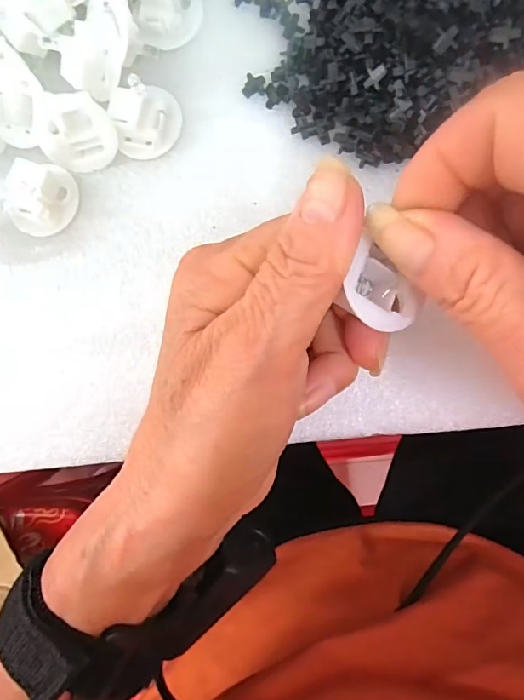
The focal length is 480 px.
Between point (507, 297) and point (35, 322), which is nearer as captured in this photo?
point (507, 297)

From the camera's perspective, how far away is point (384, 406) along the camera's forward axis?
20.4 centimetres

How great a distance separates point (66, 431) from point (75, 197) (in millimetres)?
105

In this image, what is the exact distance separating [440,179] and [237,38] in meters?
0.143

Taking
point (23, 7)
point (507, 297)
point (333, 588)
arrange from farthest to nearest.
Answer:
point (333, 588) > point (23, 7) > point (507, 297)

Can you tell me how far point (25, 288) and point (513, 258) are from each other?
0.196 m

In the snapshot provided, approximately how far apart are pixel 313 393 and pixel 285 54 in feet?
0.493

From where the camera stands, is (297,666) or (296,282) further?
(297,666)

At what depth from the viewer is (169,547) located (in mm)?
141

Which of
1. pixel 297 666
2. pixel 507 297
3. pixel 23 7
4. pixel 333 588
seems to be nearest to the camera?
pixel 507 297

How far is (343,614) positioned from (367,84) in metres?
0.274

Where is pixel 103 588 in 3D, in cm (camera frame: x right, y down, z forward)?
(-4.8, 7.2, 14.4)

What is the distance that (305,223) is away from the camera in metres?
0.134

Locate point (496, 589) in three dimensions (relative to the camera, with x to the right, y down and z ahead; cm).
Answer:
(13.6, 13.9, 27.7)

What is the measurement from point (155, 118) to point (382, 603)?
282 millimetres

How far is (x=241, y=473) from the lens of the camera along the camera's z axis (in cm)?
13.2

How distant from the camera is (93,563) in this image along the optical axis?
0.142m

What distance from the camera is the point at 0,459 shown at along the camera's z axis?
0.212m

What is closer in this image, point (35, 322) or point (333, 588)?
point (35, 322)

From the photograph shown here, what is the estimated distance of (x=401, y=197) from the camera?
13.2cm

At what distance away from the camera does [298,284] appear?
0.130 m

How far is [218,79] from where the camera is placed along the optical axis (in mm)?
214

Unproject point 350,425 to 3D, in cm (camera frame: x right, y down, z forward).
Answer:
(3.9, 3.3, 20.7)
